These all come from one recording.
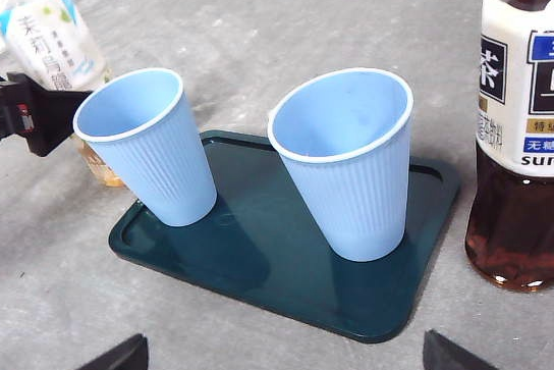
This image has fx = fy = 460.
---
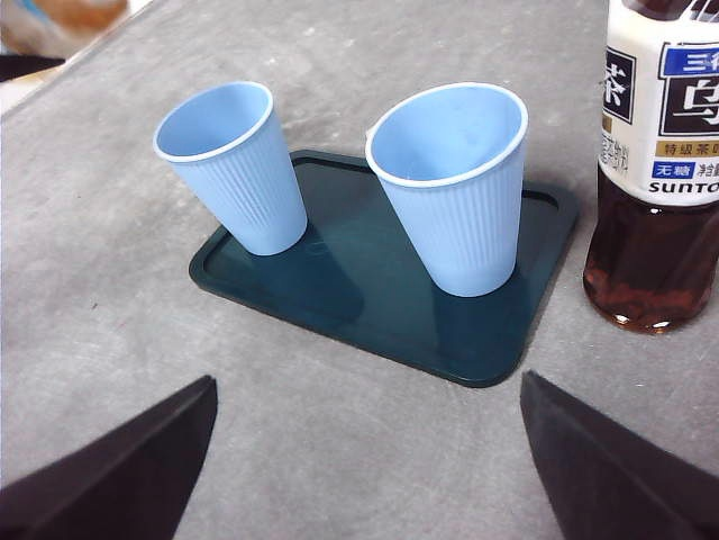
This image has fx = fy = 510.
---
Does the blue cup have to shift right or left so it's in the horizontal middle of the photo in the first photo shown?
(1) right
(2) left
1

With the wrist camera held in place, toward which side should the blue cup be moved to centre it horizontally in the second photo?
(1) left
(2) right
2

